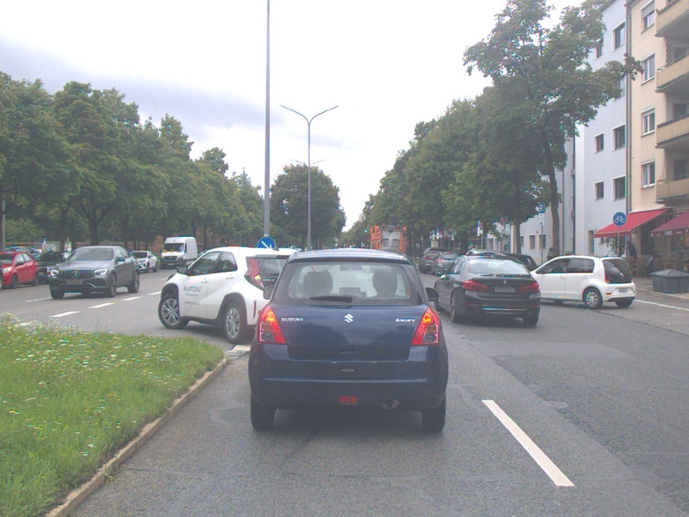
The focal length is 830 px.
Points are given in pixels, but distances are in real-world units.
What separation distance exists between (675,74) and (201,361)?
36.4 m

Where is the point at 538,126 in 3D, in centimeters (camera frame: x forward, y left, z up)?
(3425, -803, 520)

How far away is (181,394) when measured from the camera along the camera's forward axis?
8.08 metres

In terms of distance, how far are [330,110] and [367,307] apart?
5037 cm

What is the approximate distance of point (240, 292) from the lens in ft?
43.9

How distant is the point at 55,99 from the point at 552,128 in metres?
24.9

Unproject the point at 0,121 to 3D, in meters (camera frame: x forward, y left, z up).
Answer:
(33.50, 13.59, 5.17)

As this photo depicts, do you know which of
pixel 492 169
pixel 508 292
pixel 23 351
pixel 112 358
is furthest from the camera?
pixel 492 169

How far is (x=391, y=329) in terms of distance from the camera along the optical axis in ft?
22.0

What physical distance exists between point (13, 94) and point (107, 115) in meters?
17.0

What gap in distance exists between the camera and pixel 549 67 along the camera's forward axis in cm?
3466

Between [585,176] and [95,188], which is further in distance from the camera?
[585,176]

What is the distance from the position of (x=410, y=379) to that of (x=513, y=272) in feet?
36.1

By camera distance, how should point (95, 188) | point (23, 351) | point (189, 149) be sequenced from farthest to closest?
point (189, 149) → point (95, 188) → point (23, 351)

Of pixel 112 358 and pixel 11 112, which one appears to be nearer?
pixel 112 358

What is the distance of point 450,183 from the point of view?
193 ft

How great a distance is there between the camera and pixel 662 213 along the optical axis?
42259 mm

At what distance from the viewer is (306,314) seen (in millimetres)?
6751

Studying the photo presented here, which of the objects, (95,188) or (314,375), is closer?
(314,375)

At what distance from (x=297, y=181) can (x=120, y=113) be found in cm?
2360

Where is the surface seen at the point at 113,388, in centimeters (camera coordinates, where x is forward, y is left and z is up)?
(731, 199, -107)

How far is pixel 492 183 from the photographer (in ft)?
132

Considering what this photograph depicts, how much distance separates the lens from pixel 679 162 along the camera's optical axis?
44870 mm
